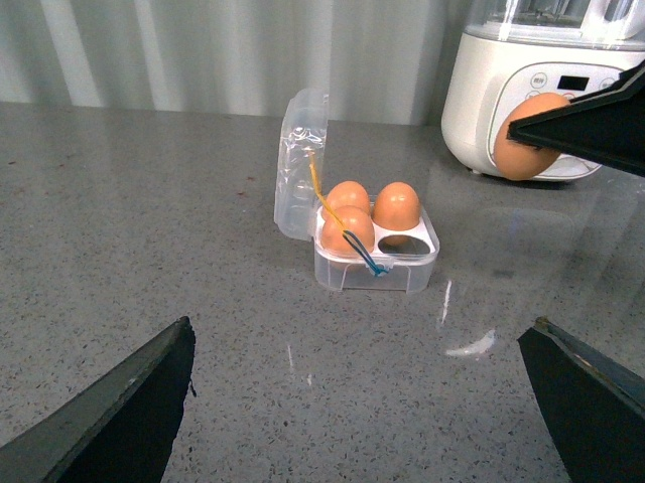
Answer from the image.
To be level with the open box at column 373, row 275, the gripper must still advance 0.183 meters.
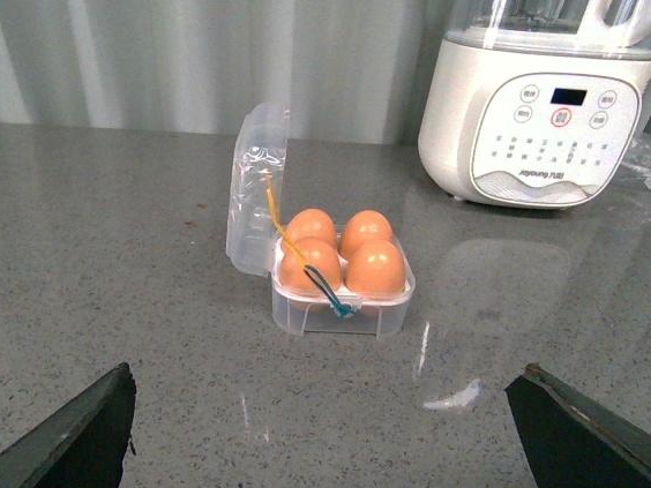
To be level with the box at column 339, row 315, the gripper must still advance 0.181 meters.
